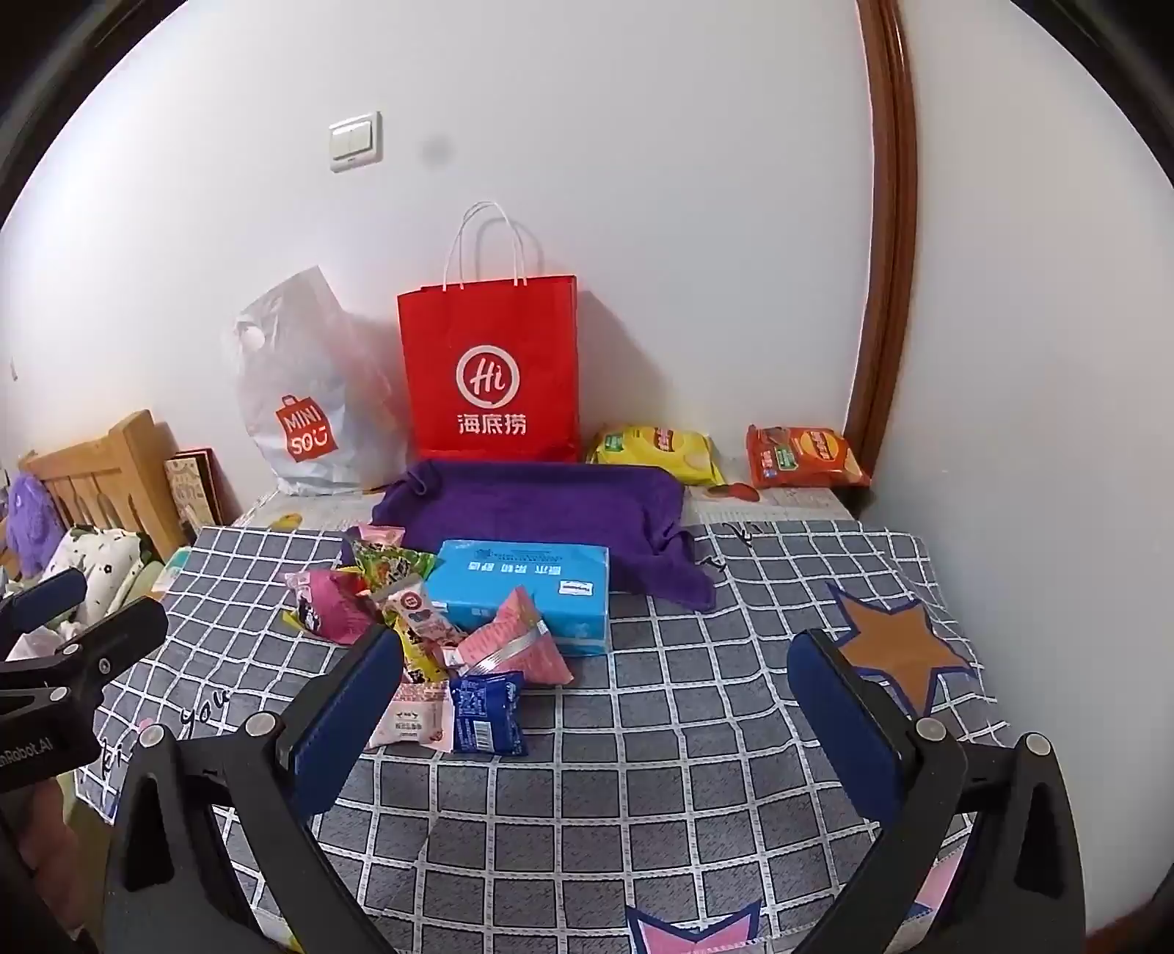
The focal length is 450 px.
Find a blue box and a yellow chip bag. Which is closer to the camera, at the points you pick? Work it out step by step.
Blue box: pixel (475, 574), depth: about 36.0 cm
Yellow chip bag: pixel (679, 452), depth: about 62.7 cm
Depths: 36.0 < 62.7
Closer to the camera: blue box
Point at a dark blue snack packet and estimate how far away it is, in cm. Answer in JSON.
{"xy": [483, 700], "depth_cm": 27.2}
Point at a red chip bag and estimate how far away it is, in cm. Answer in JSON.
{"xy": [784, 455], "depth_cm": 62.9}
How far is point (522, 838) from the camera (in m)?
0.221
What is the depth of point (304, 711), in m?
0.066
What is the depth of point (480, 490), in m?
0.591
